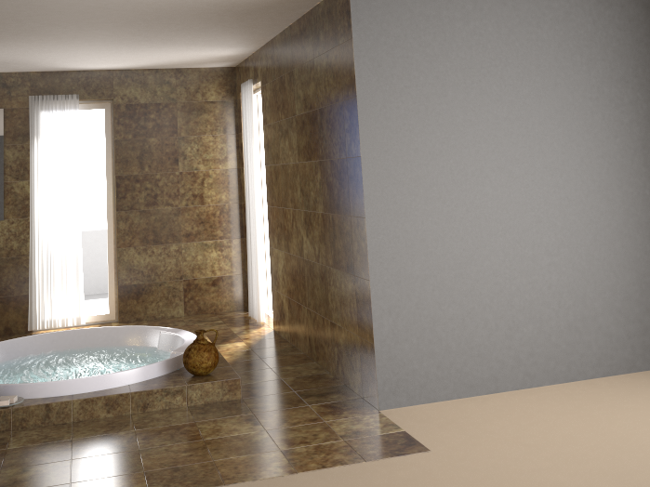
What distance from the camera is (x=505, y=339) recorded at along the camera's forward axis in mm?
5129

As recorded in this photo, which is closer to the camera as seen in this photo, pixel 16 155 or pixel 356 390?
pixel 356 390

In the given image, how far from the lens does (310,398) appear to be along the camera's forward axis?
17.2 ft

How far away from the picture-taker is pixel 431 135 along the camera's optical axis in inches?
193

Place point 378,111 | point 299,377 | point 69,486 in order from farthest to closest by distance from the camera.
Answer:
point 299,377
point 378,111
point 69,486

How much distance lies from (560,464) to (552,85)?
2314 mm

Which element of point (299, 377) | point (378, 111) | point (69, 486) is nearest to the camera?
point (69, 486)

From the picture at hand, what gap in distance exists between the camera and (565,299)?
5233 millimetres

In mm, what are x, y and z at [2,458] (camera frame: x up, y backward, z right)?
(-1069, -4475, -1658)

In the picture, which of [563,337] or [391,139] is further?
[563,337]

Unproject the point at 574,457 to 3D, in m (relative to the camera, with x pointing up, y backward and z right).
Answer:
(-0.94, -4.04, 1.13)

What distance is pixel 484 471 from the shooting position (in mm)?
3938

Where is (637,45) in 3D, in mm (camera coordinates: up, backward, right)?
(1312, -5300, 2106)

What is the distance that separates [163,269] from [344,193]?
363 centimetres

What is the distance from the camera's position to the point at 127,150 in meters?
8.10

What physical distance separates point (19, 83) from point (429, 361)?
5.05 metres

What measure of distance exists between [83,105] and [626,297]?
5.38 meters

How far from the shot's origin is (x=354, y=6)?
4.71 m

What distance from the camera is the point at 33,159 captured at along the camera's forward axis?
7811 mm

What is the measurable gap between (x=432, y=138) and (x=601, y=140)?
118 cm

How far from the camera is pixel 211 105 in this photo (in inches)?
327

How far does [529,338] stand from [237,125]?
4.26 meters

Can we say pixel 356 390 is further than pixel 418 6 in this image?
Yes
